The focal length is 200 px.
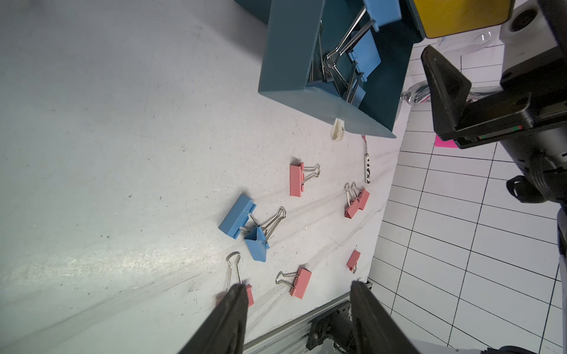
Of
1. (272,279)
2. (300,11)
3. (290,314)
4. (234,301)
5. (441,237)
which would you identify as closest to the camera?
(234,301)

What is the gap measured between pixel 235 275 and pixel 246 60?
0.895 feet

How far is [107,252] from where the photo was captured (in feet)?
0.586

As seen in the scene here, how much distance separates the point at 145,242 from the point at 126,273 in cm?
3.0

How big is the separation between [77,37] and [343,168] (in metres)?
0.429

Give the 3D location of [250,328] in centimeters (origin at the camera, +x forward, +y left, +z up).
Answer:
(33.5, 7.2, -23.7)

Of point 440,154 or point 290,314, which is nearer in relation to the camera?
point 290,314

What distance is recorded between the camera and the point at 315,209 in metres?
0.412

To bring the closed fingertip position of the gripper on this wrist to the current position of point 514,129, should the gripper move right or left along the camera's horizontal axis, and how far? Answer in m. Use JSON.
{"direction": "right", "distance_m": 0.166}

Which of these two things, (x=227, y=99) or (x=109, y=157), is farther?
(x=227, y=99)

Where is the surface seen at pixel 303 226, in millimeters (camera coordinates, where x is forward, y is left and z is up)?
(392, -21, -90)

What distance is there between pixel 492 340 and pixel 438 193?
0.415 meters

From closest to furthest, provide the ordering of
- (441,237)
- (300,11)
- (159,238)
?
(300,11), (159,238), (441,237)

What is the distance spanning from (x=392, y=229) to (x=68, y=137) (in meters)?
0.878

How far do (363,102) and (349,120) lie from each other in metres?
0.100

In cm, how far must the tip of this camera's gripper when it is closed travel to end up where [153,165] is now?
17.8

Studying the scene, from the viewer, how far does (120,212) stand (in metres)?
0.180

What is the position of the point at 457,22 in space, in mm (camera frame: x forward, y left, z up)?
(210, -173, 154)

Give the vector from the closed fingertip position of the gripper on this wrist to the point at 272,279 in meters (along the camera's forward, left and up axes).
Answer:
(0.257, 0.036, -0.118)

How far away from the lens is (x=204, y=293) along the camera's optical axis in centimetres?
25.9

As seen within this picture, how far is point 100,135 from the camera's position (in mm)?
162

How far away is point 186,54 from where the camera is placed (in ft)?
0.641

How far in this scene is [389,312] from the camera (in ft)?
2.446

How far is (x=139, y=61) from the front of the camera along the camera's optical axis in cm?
17.1

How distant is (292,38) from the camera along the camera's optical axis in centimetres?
14.5

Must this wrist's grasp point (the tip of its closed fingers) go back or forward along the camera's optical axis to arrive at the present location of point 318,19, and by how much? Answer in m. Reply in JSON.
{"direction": "forward", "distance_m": 0.035}

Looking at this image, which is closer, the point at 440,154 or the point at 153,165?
the point at 153,165
